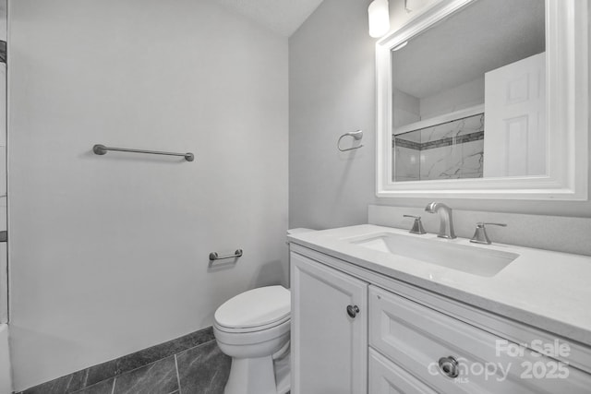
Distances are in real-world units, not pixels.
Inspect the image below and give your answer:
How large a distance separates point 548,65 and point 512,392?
0.86 m

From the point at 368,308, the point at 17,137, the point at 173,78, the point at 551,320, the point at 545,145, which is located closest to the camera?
the point at 551,320

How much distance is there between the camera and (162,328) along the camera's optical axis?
1303 millimetres

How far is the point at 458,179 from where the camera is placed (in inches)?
33.4

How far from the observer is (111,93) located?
116cm

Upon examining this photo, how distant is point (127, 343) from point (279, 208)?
4.01 feet

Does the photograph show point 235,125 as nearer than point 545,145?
No

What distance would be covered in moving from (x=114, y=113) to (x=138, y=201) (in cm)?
49

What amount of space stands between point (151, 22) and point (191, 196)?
40.9 inches

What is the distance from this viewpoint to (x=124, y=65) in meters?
1.20

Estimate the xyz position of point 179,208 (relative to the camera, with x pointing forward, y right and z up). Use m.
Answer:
(1.36, -0.73, -0.07)

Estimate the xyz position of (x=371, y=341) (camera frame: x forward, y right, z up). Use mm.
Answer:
(542, 190, -362)

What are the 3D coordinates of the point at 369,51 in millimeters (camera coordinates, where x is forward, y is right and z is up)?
(1160, 398, 781)

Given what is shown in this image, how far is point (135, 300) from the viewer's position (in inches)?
48.4

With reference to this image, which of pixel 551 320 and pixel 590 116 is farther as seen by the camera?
pixel 590 116

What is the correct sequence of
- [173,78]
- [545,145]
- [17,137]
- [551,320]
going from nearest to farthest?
[551,320] < [545,145] < [17,137] < [173,78]

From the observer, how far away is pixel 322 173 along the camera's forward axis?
148 cm

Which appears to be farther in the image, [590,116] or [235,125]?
[235,125]

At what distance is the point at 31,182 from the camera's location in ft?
3.31

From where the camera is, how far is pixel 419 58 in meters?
0.99

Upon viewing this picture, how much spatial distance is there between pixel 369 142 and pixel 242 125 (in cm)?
92

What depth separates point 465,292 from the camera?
0.37 metres

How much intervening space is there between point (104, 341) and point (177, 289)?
394 mm
